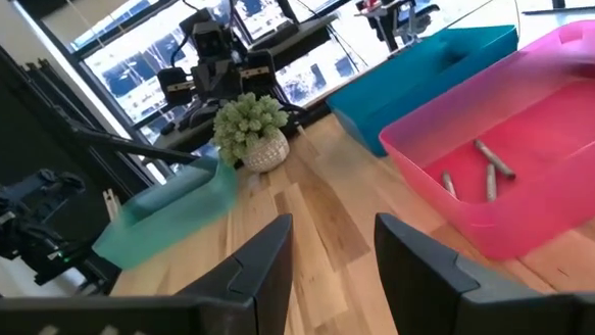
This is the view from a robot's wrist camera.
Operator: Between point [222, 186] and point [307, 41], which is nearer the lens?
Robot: Point [222, 186]
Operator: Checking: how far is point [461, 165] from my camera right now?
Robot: Roughly 36.5 cm
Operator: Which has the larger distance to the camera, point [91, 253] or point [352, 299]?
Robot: Point [91, 253]
